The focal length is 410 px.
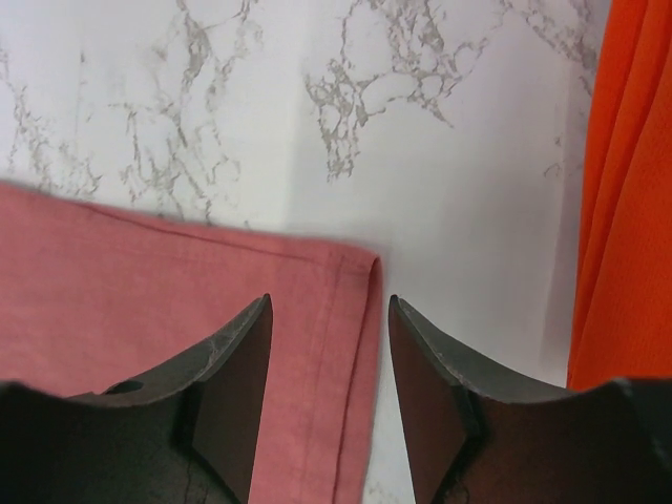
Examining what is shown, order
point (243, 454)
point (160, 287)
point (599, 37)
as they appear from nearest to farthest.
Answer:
point (243, 454)
point (599, 37)
point (160, 287)

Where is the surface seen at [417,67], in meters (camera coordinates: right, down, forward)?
(0.035, -0.078, 0.172)

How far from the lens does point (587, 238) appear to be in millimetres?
134

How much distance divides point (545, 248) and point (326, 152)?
3.95 inches

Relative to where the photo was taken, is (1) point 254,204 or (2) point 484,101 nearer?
(2) point 484,101

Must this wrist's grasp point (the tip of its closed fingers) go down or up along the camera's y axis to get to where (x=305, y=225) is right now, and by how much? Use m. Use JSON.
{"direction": "up", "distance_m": 0.034}

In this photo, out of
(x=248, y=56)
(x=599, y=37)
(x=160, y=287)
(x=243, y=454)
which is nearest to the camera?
(x=243, y=454)

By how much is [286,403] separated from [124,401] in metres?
0.145

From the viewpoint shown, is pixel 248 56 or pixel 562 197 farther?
pixel 248 56

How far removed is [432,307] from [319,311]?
0.166 feet

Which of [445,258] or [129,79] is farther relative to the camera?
[129,79]

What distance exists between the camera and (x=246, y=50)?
0.633 ft

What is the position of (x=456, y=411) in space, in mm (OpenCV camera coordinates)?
(21, 27, 70)

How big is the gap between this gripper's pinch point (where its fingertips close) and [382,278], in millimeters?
40

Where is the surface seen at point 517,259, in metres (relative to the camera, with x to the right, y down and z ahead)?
(0.074, 0.003, 0.165)

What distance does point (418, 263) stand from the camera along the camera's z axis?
17.6cm

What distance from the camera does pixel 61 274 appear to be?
0.232 metres

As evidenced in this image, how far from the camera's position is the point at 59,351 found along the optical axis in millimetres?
236

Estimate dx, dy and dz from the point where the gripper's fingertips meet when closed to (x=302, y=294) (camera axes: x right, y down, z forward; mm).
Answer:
(-13, -1, 43)

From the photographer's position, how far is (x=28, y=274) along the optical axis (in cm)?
23.9

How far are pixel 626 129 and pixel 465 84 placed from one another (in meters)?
0.066

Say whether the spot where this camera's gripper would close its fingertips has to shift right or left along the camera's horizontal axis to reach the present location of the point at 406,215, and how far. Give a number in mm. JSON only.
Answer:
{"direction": "right", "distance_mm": 33}

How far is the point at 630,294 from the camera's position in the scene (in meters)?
0.119

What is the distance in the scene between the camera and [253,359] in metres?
0.116

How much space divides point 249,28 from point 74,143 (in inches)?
4.63

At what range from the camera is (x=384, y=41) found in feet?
0.574

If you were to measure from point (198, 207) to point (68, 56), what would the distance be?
0.116 m
